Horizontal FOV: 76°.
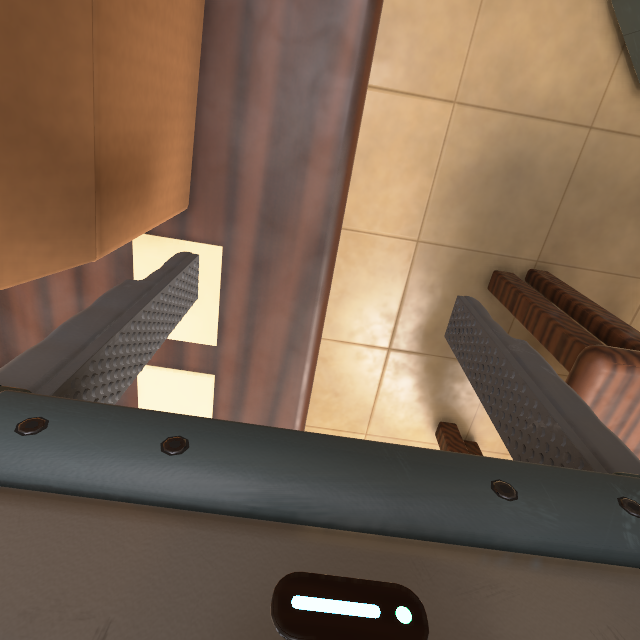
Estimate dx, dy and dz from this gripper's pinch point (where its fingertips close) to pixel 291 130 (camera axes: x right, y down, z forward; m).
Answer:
(-0.023, -0.120, 0.077)

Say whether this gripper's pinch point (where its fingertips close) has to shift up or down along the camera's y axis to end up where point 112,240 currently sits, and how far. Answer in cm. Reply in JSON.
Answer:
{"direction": "up", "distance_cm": 2.6}

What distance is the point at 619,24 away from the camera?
84.5 cm

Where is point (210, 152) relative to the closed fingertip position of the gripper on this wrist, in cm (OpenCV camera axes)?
(-8.1, -10.8, 8.4)

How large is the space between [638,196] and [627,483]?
4.081 ft

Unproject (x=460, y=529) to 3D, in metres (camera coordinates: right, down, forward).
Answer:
(0.022, 0.033, 0.064)

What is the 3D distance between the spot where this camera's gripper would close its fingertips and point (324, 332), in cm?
99.6

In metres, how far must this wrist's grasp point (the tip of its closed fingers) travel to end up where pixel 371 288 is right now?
0.95

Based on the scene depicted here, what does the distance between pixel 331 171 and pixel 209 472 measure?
0.27m

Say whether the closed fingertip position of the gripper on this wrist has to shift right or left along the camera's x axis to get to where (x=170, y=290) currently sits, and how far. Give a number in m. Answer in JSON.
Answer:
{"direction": "left", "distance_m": 0.063}

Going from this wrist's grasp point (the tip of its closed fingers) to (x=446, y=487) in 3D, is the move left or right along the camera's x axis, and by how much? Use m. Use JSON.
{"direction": "right", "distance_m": 0.019}

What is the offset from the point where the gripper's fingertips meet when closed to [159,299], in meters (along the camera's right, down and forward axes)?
(-0.064, 0.004, -0.054)

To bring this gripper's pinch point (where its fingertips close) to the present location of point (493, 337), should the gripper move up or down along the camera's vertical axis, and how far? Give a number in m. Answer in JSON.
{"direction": "down", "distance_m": 0.019}

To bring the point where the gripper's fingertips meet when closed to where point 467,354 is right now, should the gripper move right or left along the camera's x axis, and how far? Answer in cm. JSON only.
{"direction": "right", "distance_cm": 6.2}

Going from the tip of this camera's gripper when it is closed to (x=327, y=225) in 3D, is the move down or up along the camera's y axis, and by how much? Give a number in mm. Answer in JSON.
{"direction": "up", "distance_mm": 60}

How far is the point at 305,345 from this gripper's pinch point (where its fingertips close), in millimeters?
154

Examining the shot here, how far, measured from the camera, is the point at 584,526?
6.8 centimetres

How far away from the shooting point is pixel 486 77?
921 mm

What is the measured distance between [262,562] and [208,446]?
2.4cm

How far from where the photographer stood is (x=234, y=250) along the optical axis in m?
0.32
